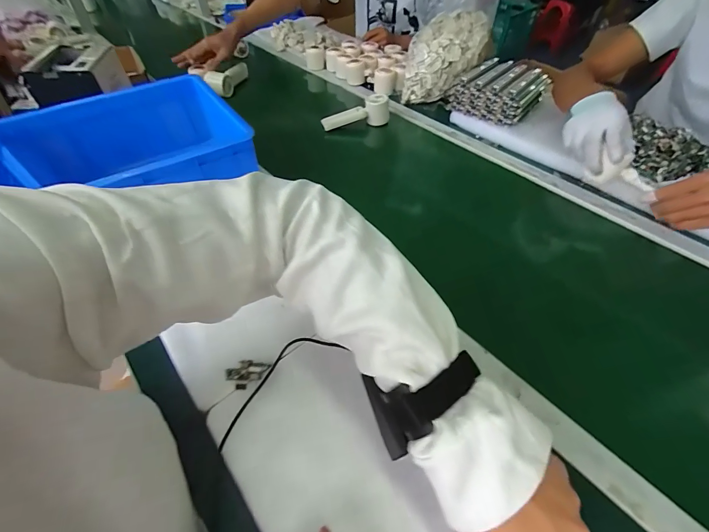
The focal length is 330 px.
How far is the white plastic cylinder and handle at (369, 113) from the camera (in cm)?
79.5
